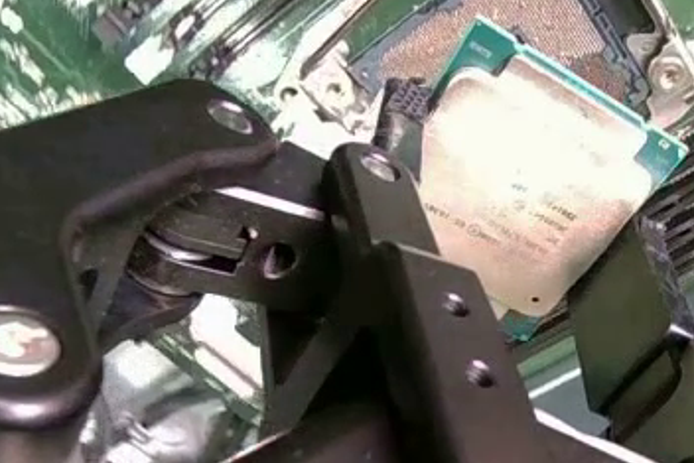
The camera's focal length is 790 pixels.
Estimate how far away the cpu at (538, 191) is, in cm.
15.6
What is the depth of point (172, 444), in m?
0.311
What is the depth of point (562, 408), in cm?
24.9
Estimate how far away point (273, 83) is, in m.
0.203
